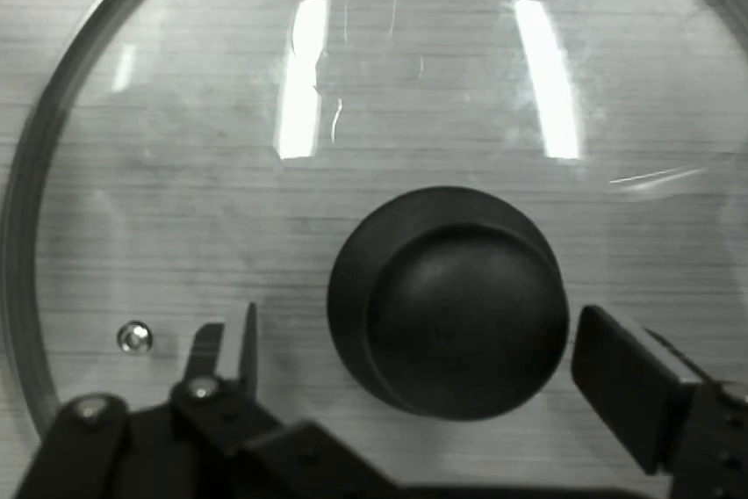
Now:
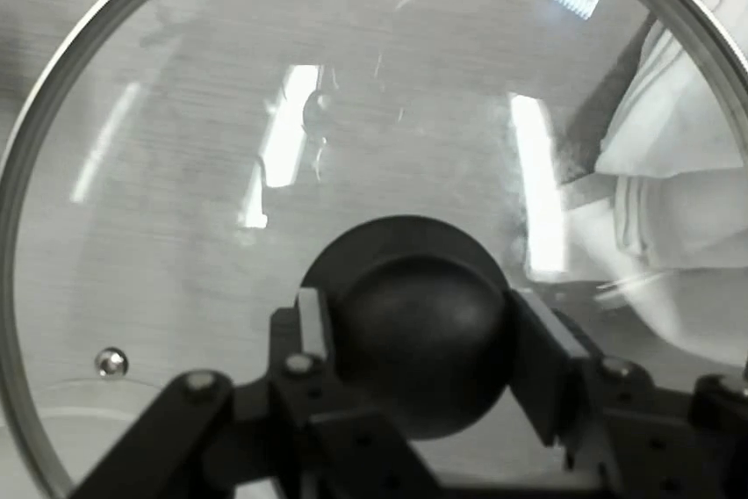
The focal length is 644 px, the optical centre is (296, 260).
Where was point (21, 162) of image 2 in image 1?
moved
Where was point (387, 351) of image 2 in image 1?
moved
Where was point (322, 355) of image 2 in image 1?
on the gripper
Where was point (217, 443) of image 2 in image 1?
on the gripper
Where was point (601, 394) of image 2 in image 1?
on the gripper
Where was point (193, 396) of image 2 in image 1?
on the gripper
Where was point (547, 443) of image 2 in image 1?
on the gripper
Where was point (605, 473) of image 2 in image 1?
on the gripper
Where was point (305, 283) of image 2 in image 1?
moved
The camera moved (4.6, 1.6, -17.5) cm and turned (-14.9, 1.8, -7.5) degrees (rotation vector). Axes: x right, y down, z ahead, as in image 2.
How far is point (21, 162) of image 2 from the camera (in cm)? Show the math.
Match in image 1: it moved, so can't triangulate
Estimated depth ≈ 19.8 cm
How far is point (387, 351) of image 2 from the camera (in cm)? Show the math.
Match in image 1: it moved, so can't triangulate
Estimated depth ≈ 15.6 cm
